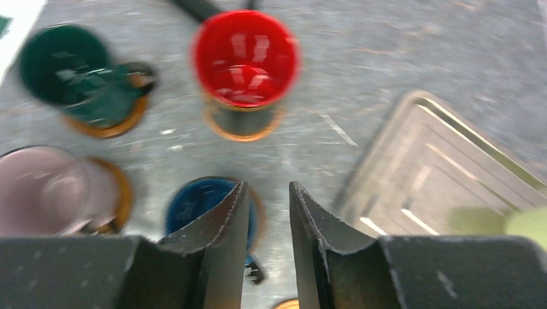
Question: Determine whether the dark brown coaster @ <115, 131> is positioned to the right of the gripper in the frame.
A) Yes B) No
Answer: B)

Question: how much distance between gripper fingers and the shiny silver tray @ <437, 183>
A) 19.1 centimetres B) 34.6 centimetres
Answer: B)

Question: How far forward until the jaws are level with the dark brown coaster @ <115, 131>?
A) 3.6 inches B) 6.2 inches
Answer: B)

